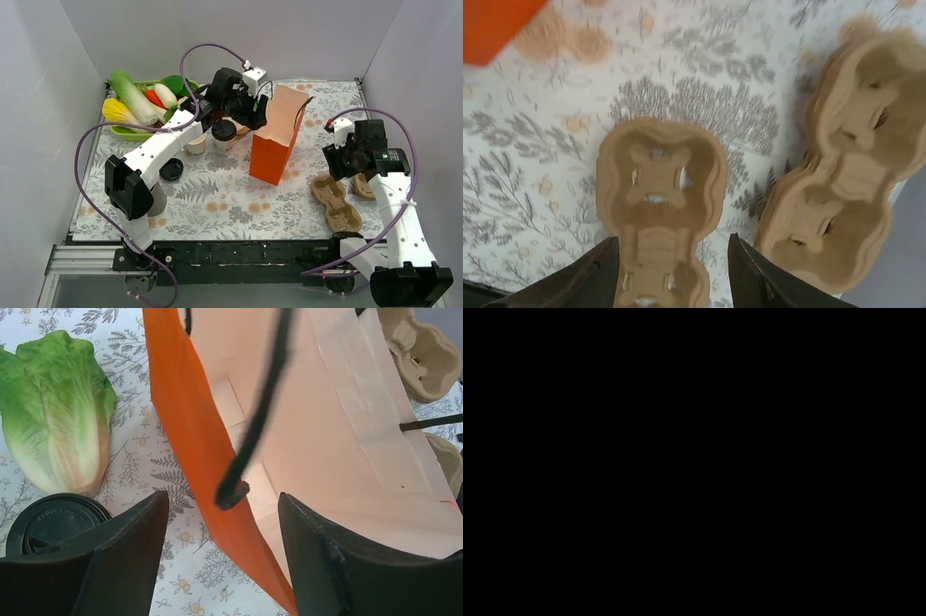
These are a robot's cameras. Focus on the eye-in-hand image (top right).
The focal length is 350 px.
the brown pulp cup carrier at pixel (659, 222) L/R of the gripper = left
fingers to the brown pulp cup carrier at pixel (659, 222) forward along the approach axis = 9.7 centimeters
